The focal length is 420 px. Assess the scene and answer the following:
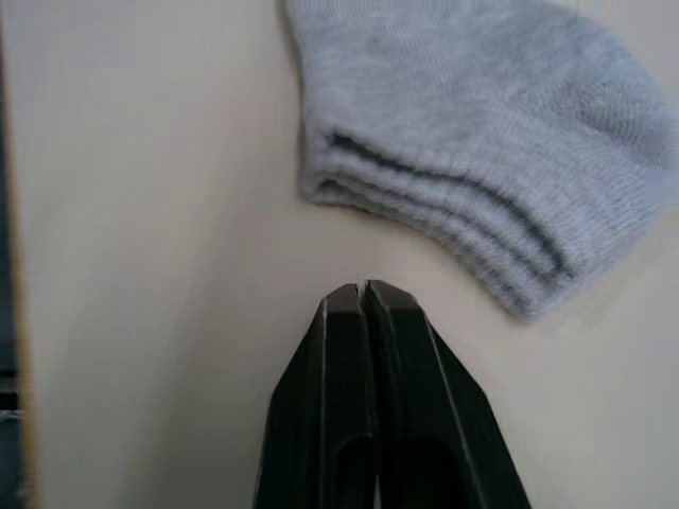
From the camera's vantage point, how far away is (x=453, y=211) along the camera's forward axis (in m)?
0.099

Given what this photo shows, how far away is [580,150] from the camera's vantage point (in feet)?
0.339

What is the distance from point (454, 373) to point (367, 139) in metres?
0.057

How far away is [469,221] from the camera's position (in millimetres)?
99

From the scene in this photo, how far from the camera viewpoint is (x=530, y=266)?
96mm

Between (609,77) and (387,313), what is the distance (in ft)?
0.304

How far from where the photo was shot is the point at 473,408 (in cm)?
6.1

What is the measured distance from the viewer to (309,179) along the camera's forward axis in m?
0.114

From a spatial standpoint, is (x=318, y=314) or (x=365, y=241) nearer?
(x=318, y=314)

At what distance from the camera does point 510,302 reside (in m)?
0.105

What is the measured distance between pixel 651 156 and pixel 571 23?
50mm

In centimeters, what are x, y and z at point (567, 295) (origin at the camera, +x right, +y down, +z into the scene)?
(5.3, 1.0, 9.6)

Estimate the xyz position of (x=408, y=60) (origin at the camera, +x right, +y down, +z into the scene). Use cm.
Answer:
(2.1, -5.7, 12.4)

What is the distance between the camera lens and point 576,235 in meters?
0.091

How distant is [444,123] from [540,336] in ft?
0.199

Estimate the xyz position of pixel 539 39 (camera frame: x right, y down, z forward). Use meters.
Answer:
(0.060, -0.064, 0.124)

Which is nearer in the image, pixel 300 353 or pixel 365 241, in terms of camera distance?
pixel 300 353

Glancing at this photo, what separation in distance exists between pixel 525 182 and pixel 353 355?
0.194 feet

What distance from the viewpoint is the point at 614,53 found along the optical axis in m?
0.114

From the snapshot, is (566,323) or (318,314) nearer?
(318,314)

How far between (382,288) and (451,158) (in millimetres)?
36
